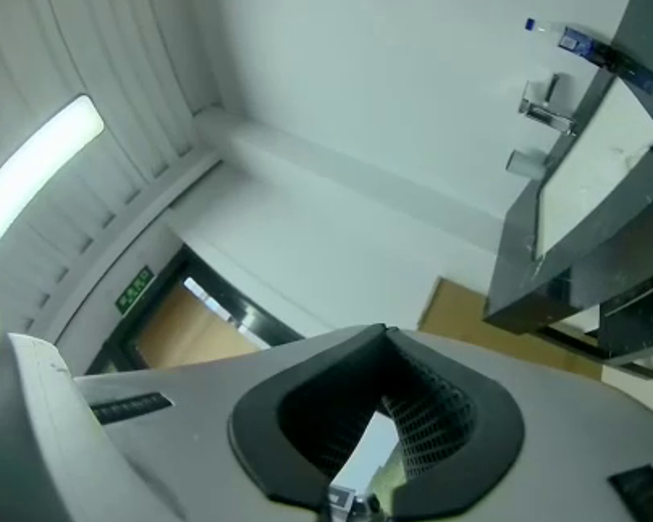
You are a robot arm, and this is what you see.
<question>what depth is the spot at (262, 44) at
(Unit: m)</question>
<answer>1.012 m</answer>
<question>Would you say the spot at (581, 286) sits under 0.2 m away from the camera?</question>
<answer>no</answer>
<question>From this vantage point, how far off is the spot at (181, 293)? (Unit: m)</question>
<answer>2.346 m</answer>
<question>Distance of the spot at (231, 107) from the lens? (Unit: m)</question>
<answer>1.645 m</answer>
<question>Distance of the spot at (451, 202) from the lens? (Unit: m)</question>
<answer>1.078 m</answer>
